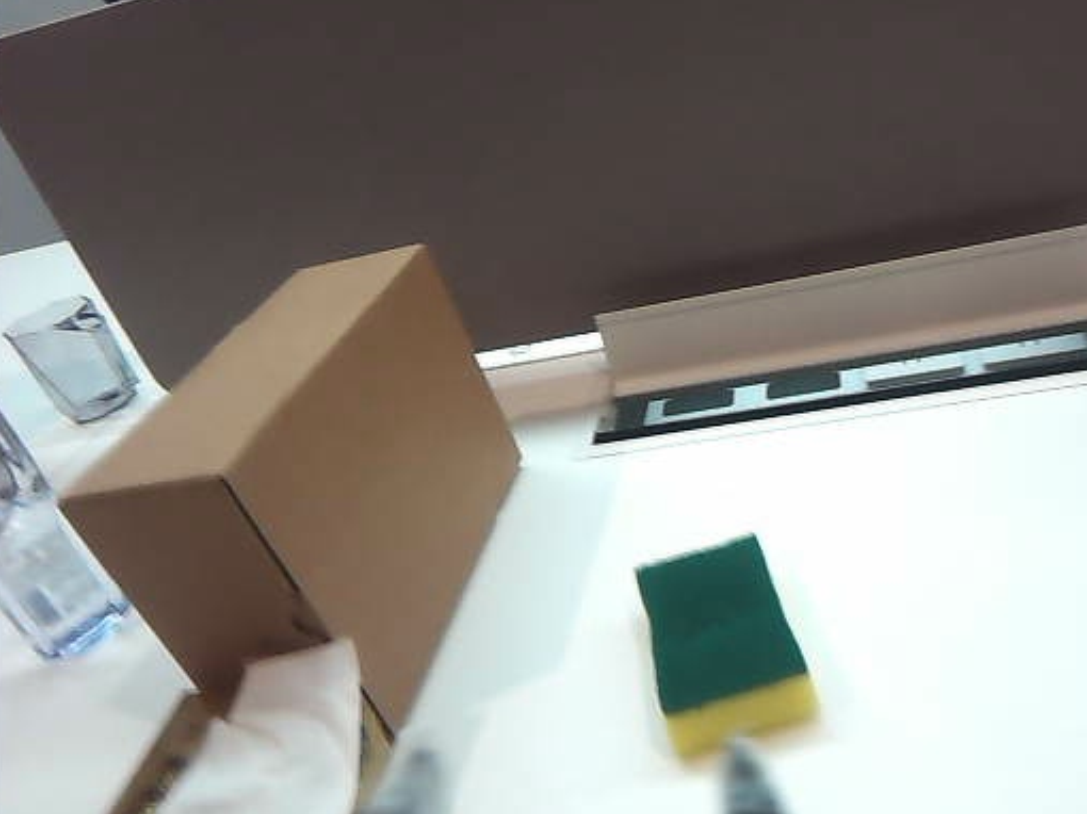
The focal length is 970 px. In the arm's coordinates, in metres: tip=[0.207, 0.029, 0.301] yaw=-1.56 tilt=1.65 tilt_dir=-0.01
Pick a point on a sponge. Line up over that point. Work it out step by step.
Sponge: pixel (721, 644)
Going straight down, the gripper lands: below the image
Gap right in the image ≈ -0.037 m
Gap up in the image ≈ 0.284 m
Image right, in the arm's axes = (cos(yaw), sin(yaw)) = (cos(-1.56), sin(-1.56)) = (0.011, -1.000)
Image up, in the arm's axes = (-sin(yaw), cos(yaw)) = (1.000, 0.011)
Move = gap right * image right + gap up * image up = -0.037 * (0.011, -1.000) + 0.284 * (1.000, 0.011) = (0.284, 0.040) m
Goal = tip + move = (0.207, 0.029) + (0.284, 0.040) = (0.491, 0.069) m
Distance to move = sqrt(0.284^2 + 0.040^2) = 0.287 m
Already lined up (within 0.02 m)? 0.287 >= 0.02, so no
